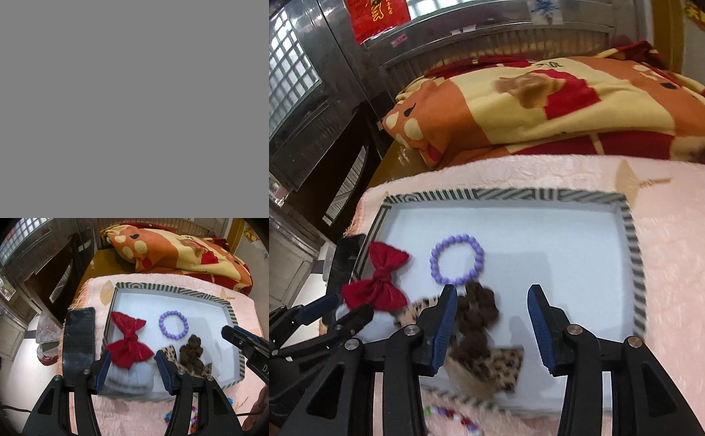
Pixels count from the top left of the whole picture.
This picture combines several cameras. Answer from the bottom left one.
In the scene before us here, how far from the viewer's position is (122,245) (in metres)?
0.195

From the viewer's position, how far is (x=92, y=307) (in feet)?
0.714

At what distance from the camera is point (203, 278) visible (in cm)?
25.2

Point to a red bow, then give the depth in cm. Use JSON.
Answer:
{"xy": [129, 342], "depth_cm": 16.3}

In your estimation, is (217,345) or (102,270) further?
(102,270)

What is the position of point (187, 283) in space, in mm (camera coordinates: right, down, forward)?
(147, -120, 236)

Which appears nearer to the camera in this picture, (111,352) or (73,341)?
(111,352)

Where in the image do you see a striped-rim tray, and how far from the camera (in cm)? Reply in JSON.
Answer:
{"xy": [168, 288], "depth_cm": 21.5}

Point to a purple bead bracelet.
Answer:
(173, 325)

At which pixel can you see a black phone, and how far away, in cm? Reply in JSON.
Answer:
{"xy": [79, 339], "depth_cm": 18.9}

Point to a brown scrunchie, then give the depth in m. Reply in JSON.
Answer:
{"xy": [192, 352], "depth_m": 0.164}

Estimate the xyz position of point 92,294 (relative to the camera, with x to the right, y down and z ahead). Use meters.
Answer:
(-0.100, -0.083, 0.234)

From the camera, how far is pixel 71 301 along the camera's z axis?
38.4cm

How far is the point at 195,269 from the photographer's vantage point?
22.9 centimetres

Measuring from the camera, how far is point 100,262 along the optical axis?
331 millimetres

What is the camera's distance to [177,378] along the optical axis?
72 mm

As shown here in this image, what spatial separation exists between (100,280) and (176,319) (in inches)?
8.13

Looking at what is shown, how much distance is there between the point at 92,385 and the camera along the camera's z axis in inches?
2.56

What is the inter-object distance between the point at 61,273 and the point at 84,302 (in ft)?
0.600

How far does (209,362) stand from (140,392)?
162mm

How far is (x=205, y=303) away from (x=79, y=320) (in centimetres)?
32.3

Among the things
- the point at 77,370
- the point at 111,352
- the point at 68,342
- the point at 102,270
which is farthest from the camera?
the point at 102,270
